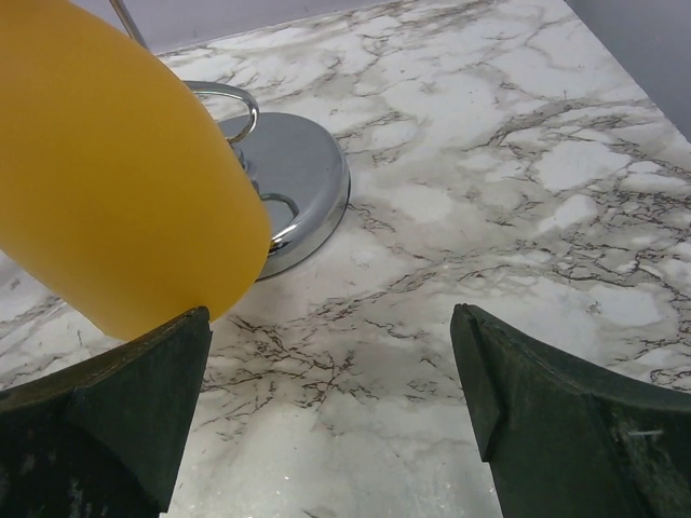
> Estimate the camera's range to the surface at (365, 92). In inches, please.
13.8 in.
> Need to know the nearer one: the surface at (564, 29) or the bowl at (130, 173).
The bowl at (130, 173).
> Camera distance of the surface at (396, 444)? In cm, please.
19.2 cm.
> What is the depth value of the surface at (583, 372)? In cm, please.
8.6 cm.
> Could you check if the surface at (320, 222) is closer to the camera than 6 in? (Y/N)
N.
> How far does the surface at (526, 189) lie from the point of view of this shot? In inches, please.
10.4 in.
